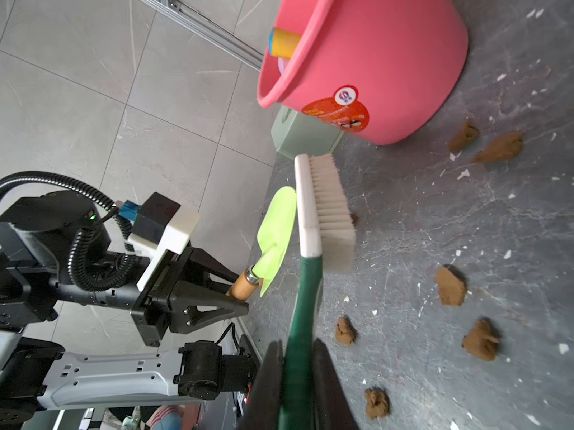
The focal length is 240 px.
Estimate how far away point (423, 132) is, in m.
0.29
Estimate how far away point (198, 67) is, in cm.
73.3
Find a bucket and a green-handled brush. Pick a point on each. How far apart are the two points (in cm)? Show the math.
Bucket: pixel (377, 61), depth ≈ 22.4 cm
Green-handled brush: pixel (327, 230), depth ≈ 11.9 cm
Difference across the image ≈ 15.2 cm
Depth difference = 22.4 − 11.9 = 10.5 cm
Distance = √(difference across the image² + depth difference²) = √(15.2² + 10.5²) = 18.5 cm
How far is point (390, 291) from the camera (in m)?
0.28
